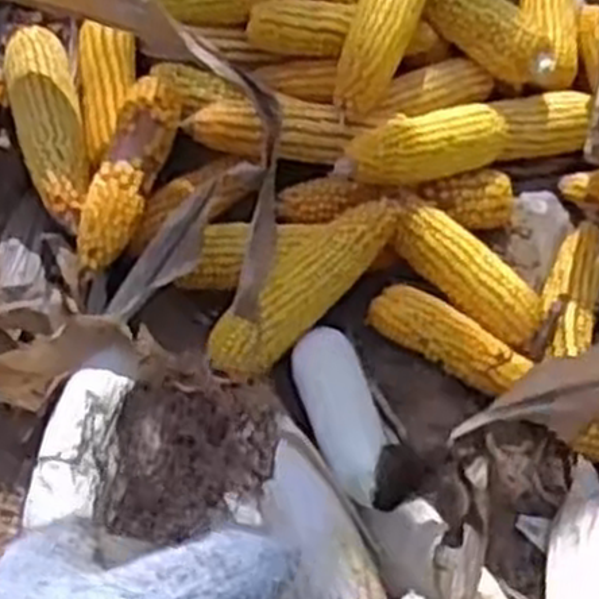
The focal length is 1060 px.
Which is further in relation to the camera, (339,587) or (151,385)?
(339,587)

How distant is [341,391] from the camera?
0.79 metres

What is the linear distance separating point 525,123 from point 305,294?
10.77 inches

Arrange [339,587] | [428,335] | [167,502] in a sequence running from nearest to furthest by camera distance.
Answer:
[167,502], [339,587], [428,335]

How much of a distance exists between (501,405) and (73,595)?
538mm

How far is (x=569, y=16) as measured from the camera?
1.01 m

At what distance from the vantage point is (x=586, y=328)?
0.87 meters

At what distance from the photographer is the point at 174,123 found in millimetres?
887

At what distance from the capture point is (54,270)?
0.84 metres

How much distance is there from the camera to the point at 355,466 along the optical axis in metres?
0.74

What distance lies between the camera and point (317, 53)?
0.95m

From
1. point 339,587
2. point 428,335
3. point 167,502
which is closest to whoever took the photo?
point 167,502

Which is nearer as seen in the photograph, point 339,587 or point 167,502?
point 167,502

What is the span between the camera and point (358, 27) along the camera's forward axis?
888 millimetres

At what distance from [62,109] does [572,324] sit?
0.45 metres

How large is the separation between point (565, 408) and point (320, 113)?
0.31m

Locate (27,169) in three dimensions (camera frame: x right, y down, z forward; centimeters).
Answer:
(-22.6, -10.8, 88.0)

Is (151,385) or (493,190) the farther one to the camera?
(493,190)

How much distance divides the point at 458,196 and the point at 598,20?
0.23m

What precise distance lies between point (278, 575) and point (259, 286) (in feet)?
1.58

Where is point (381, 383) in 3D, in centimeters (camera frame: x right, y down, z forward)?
(6.4, 6.8, 85.2)

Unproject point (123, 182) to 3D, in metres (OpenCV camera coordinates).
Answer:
(-0.138, -0.091, 0.833)

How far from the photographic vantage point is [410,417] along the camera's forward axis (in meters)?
0.84
